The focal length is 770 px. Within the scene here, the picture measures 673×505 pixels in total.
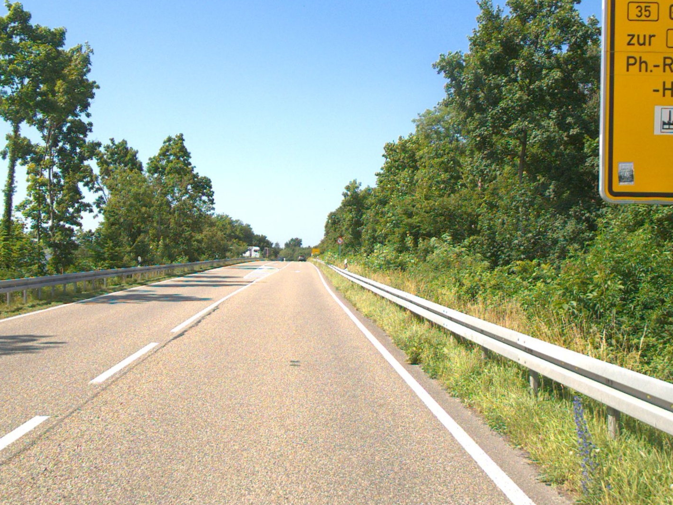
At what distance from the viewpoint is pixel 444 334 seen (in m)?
12.1

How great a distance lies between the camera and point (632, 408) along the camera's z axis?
5.48 m

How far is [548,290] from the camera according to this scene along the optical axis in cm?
1523

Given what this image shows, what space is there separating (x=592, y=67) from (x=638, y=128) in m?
0.82

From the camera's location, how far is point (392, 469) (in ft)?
18.4

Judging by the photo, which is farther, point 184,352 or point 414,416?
point 184,352

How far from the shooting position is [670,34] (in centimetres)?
733

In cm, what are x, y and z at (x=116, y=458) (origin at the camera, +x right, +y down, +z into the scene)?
(-167, 149, 579)

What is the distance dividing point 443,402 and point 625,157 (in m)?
3.00

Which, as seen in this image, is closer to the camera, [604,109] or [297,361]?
[604,109]

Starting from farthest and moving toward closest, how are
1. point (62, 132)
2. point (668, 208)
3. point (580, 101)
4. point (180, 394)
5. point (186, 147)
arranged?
point (186, 147), point (62, 132), point (180, 394), point (668, 208), point (580, 101)

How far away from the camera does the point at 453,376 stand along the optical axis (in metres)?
9.47

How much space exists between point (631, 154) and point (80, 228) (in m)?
36.6

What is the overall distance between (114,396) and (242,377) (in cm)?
185

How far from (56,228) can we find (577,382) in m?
37.2

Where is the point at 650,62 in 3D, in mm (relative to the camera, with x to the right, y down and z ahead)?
(2954, -1700, 7319)

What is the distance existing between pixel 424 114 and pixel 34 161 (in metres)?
28.8

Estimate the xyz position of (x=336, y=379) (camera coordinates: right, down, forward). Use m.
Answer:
(-0.01, 1.51, 9.61)

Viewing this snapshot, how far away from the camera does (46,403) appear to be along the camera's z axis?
776cm

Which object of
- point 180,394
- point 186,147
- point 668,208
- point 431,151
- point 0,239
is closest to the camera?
point 668,208

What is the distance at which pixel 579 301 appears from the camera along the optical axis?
14.6m

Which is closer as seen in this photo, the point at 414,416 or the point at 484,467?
the point at 484,467

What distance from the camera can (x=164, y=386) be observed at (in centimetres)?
882
